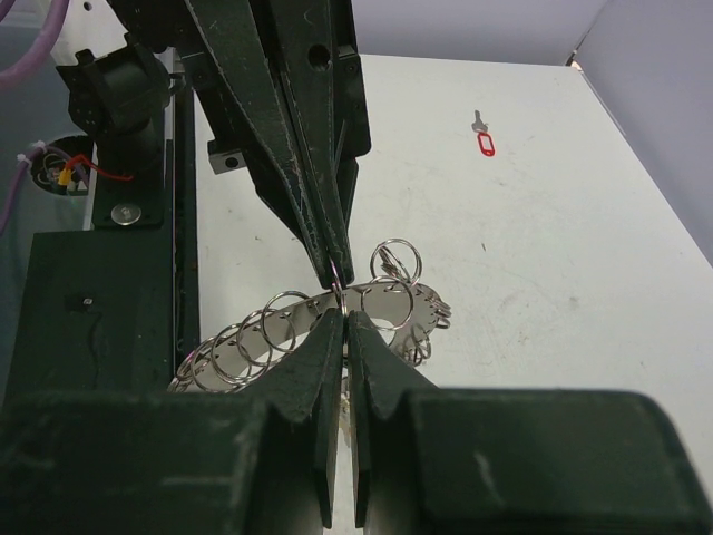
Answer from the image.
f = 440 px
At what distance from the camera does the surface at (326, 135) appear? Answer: 157mm
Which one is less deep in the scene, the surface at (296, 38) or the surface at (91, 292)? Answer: The surface at (296, 38)
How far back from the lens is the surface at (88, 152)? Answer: 516mm
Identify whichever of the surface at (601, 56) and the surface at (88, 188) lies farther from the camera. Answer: The surface at (601, 56)
